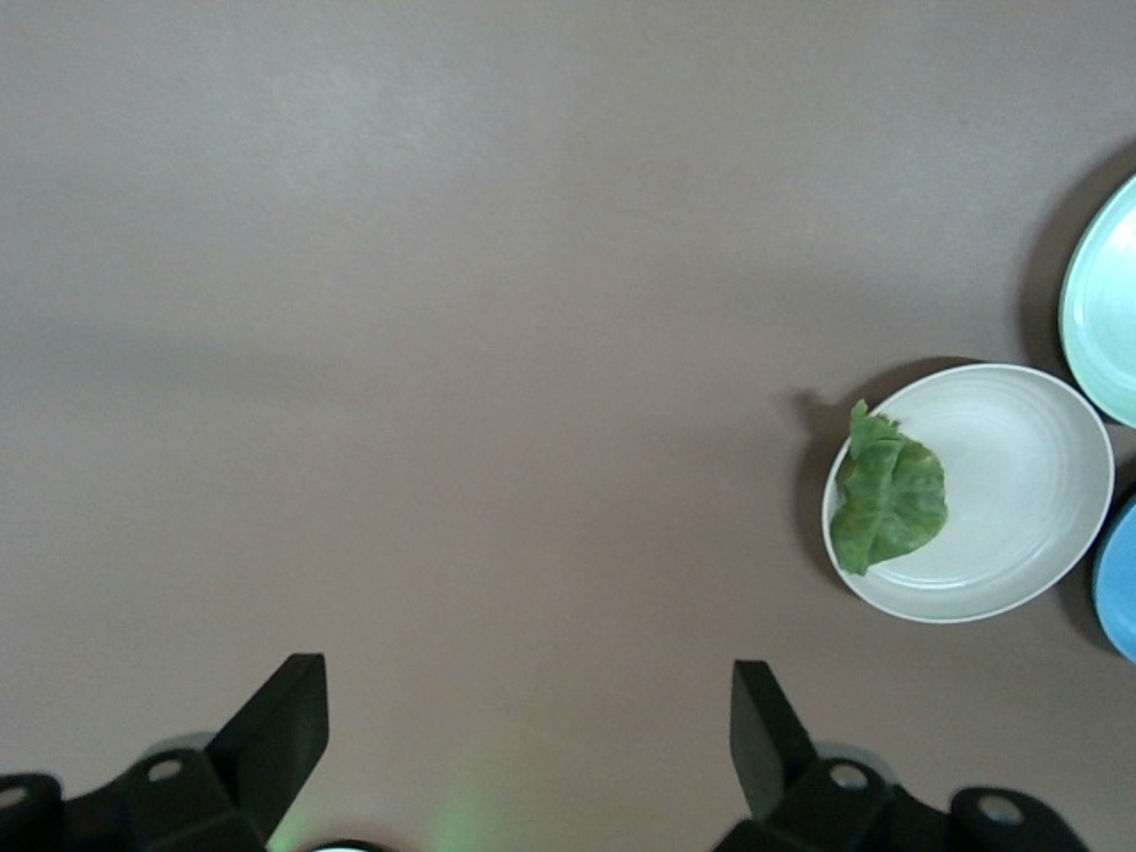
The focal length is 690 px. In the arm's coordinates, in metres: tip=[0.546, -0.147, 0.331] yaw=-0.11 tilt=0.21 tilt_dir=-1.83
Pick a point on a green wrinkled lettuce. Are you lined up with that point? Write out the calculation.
Green wrinkled lettuce: at (890, 478)
Spot straight below the gripper: (573, 382)
Gap right in the image ≈ 0.216 m
Gap up in the image ≈ -0.064 m
Image right, in the arm's axes = (cos(yaw), sin(yaw)) = (cos(-0.11), sin(-0.11)) = (0.994, -0.110)
Image up, in the arm's axes = (-sin(yaw), cos(yaw)) = (0.110, 0.994)
Move = gap right · image right + gap up · image up = 0.216 · (0.994, -0.110) + (-0.064) · (0.110, 0.994) = (0.208, -0.087) m
New position = tip + move = (0.546, -0.147) + (0.208, -0.087) = (0.754, -0.234) m
Distance to move = √(0.208² + (-0.087)²) = 0.225 m
Lined up (within 0.02 m)? 0.225 ≥ 0.02, so no
